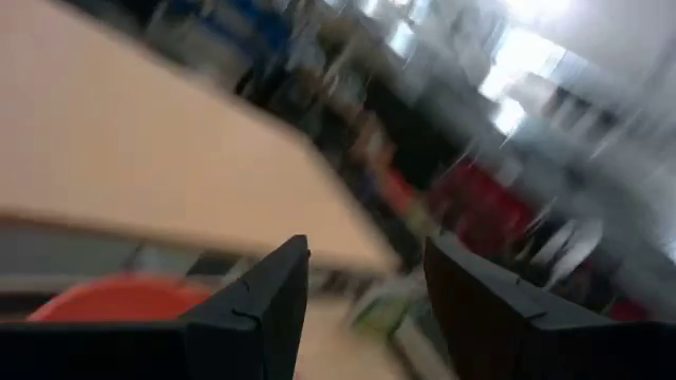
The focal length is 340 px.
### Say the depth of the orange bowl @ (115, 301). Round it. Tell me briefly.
Somewhere near 1 foot.

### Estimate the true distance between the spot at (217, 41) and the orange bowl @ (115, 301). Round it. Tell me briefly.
Estimated: 13 feet.

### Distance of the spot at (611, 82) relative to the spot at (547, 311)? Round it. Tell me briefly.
Just about 14 feet.

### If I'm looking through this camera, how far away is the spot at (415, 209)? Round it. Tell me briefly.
Estimated at 11 feet.

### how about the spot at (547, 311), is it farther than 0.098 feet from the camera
yes

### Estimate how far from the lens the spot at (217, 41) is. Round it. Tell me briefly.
Its depth is about 12 feet.

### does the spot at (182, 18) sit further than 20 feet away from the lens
no

